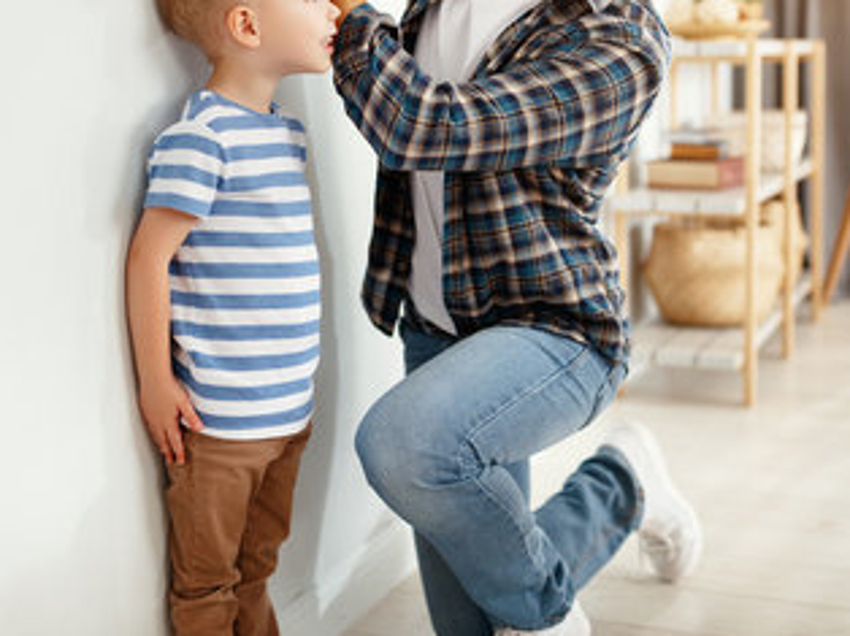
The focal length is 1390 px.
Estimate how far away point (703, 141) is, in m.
3.38
